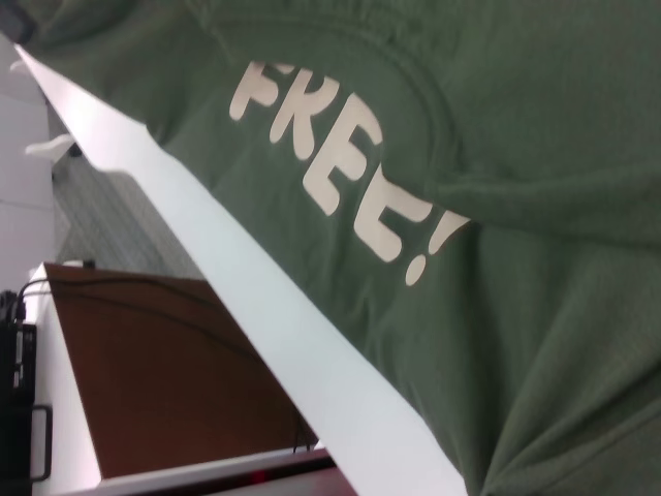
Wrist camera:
Let me check the distance from the spot at pixel x=207, y=149 to the spot at pixel x=156, y=382. No need to be exact. -> The 3D distance between the spot at pixel x=207, y=149 and the spot at pixel x=156, y=382 comes to 0.36 meters.
Looking at this photo, would you say the spot at pixel x=191, y=308 is nearer to the camera than the spot at pixel x=207, y=149? Write 1 for yes and 0 for no. -> 0
Which sits closer to the camera, the spot at pixel x=156, y=382 or the spot at pixel x=94, y=239, in this frame? -> Depth-wise, of the spot at pixel x=156, y=382 and the spot at pixel x=94, y=239, the nearer is the spot at pixel x=156, y=382.
Can you estimate how far the spot at pixel x=434, y=476 is from the spot at pixel x=191, y=308? No need to be exact. -> The spot at pixel x=434, y=476 lies at a distance from the spot at pixel x=191, y=308 of about 0.59 meters.
